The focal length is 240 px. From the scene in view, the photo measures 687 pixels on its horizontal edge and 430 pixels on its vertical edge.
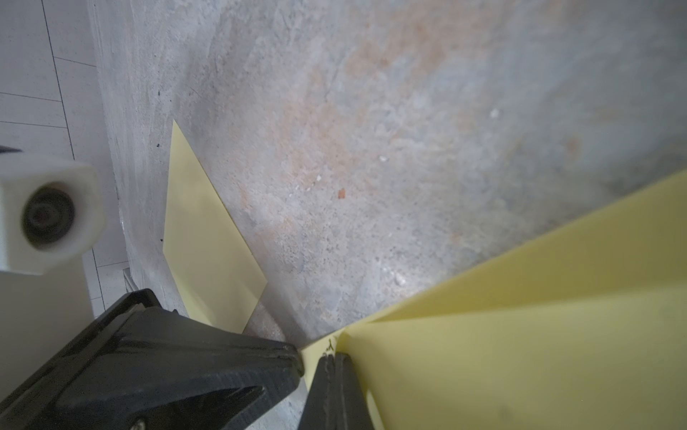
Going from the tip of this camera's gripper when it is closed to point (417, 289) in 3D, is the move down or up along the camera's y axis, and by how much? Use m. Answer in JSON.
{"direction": "up", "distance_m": 0.033}

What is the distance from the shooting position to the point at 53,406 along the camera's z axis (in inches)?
3.34

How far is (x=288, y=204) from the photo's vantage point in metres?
0.107

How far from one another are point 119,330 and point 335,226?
0.358 ft

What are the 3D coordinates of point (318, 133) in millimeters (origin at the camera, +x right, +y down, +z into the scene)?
(-5, -32, 89)

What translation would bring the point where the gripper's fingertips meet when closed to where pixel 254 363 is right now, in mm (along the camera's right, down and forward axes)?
(-34, 4, 9)

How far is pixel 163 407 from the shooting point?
0.369ft

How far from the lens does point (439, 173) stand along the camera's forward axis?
63 millimetres

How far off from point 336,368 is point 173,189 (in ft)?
0.673

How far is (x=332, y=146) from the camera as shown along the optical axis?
8.5cm

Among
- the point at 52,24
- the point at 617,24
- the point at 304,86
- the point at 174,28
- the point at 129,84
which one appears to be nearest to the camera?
the point at 617,24

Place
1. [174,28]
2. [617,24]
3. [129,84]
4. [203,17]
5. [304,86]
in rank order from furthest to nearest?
[129,84]
[174,28]
[203,17]
[304,86]
[617,24]

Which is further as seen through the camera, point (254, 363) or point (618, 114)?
point (254, 363)

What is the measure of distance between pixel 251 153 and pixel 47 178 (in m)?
0.070

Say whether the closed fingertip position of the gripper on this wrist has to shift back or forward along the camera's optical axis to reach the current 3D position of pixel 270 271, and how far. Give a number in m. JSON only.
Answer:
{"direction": "forward", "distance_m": 0.030}

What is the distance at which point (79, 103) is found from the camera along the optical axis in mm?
419

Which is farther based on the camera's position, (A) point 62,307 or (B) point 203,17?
(B) point 203,17

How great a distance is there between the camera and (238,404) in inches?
4.71

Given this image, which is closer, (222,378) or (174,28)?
(222,378)

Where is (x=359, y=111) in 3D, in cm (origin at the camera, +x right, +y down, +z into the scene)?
(0.8, -3.4, 7.6)

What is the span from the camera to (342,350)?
0.097 meters

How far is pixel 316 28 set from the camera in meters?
0.082

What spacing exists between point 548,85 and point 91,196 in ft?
0.474

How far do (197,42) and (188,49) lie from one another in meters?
0.015

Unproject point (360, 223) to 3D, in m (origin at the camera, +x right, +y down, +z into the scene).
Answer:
(0.009, -0.001, 0.082)

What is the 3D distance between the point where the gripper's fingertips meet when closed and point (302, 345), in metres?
0.026

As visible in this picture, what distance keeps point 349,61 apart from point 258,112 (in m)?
0.054
